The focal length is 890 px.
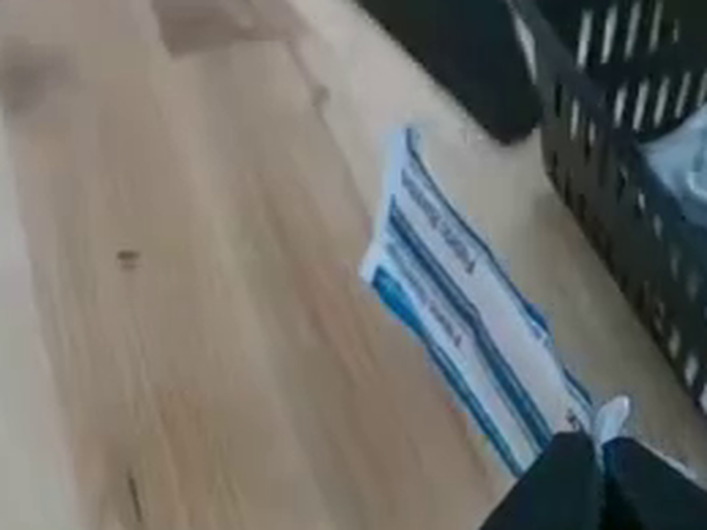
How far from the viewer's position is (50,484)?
0.594ft

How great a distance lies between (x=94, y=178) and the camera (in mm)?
229

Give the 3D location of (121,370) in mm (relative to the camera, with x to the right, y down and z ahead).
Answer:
(-47, 22, 197)

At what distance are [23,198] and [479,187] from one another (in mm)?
108

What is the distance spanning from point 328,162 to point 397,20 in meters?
0.131

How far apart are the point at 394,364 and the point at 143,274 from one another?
61 millimetres

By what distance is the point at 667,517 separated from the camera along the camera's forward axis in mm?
76

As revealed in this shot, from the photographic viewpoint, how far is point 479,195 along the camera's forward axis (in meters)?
0.225

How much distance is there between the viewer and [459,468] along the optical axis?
181 millimetres

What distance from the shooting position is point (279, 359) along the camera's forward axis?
197 mm

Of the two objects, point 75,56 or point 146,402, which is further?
point 75,56

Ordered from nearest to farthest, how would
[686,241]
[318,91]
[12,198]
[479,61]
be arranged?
[479,61], [686,241], [12,198], [318,91]

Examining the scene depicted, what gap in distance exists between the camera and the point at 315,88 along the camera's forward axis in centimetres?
24.8

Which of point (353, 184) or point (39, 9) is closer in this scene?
point (353, 184)

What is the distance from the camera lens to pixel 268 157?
0.764ft

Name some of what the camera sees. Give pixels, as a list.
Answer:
- bandage strip [470,321]

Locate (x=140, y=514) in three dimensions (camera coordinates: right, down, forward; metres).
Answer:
(-0.040, 0.048, 0.177)

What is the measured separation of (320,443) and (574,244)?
0.264ft
